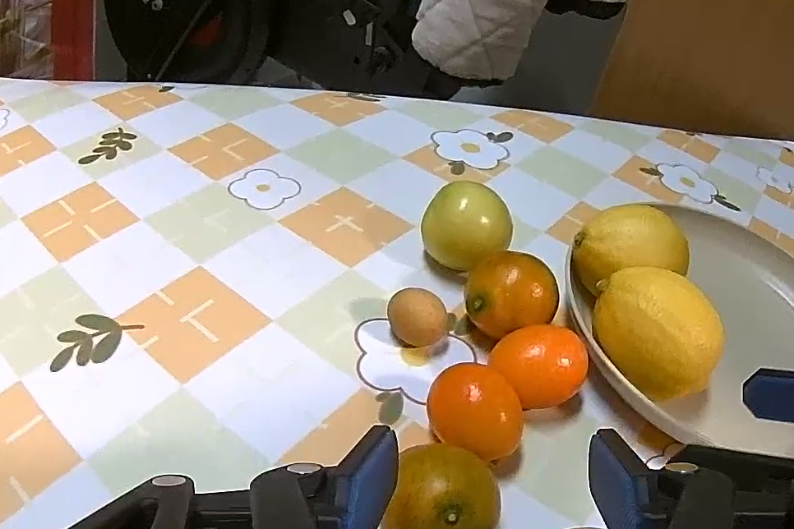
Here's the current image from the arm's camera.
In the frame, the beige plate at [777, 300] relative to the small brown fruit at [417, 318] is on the right.
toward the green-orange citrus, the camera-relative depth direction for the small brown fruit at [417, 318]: closer
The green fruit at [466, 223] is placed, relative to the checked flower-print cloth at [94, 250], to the right in this shot.
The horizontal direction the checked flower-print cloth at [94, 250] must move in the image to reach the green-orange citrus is right.
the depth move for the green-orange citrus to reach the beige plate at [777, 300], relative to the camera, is farther
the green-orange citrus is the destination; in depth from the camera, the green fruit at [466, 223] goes closer
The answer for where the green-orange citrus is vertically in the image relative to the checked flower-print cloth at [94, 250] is down.
